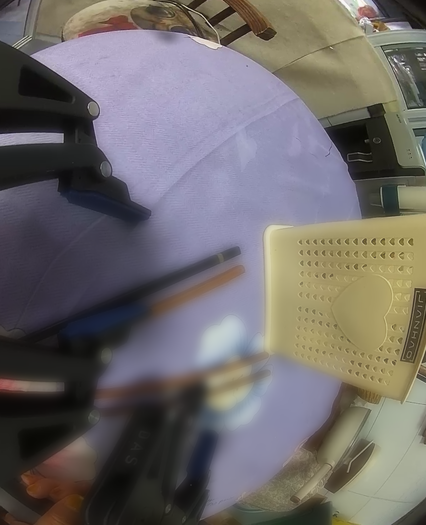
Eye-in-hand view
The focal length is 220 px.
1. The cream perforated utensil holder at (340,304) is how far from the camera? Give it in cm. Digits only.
13.9
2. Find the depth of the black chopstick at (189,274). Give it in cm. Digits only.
14.3
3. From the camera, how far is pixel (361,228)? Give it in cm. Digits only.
12.3
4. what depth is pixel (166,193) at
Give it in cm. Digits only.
13.4
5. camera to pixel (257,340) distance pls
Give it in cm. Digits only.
19.6
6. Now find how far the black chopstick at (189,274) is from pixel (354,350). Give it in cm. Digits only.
14.1
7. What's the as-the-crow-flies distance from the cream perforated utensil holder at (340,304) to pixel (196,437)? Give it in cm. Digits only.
17.4
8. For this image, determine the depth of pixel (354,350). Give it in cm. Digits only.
13.1
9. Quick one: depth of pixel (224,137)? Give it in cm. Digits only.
16.2
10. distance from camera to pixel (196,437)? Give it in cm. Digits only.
15.5
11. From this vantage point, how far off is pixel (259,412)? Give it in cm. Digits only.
21.1
